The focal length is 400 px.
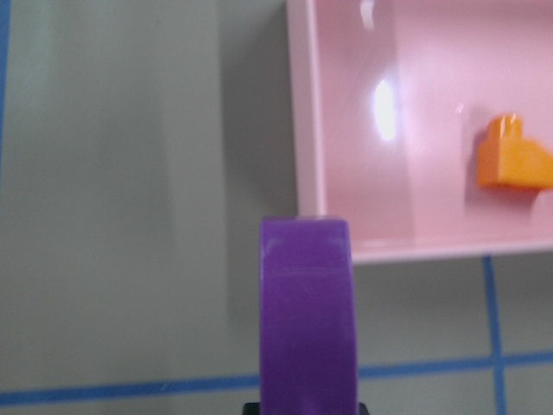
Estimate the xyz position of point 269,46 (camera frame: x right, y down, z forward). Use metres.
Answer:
(-0.007, -0.145, 0.357)

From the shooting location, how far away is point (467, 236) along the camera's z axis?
1.164 feet

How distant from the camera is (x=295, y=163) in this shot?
34.7 cm

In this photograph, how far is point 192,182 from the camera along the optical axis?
33.4cm

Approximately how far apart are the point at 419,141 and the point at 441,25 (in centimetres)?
11.3

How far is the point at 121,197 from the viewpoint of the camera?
1.069ft

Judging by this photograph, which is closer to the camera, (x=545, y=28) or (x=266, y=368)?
(x=266, y=368)

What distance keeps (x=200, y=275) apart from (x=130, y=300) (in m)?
0.057

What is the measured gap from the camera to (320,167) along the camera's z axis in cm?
29.0

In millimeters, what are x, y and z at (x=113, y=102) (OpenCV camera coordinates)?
(-136, -89, 335)

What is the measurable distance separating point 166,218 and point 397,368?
9.00 inches

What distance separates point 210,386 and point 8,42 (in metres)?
0.326

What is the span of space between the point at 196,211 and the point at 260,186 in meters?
0.057

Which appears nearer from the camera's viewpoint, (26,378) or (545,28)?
(26,378)

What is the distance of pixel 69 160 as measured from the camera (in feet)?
1.065

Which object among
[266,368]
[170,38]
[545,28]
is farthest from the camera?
[545,28]

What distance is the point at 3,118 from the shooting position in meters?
0.323

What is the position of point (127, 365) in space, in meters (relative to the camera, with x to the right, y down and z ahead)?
(-0.115, 0.120, 0.310)

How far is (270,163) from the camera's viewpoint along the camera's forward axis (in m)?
0.345

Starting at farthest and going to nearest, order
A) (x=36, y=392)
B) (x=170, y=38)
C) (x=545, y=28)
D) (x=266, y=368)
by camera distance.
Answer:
(x=545, y=28), (x=170, y=38), (x=36, y=392), (x=266, y=368)

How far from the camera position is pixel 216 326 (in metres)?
0.322

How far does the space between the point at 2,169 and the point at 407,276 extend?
0.343m

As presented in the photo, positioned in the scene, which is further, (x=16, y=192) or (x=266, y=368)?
(x=16, y=192)
